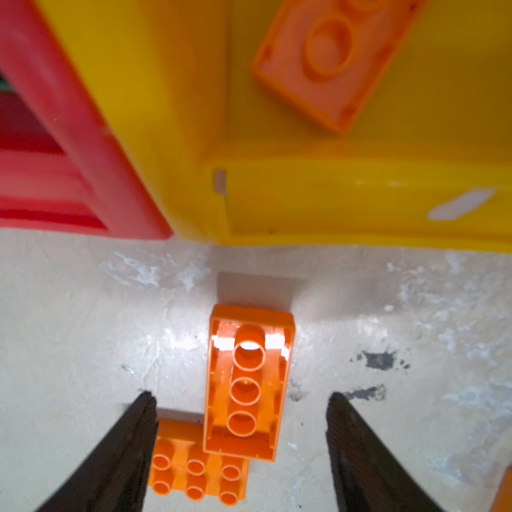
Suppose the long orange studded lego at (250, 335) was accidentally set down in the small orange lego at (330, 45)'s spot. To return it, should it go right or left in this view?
left

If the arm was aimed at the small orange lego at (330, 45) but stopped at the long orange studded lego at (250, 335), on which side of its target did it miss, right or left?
left

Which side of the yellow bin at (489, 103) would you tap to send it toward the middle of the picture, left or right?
right

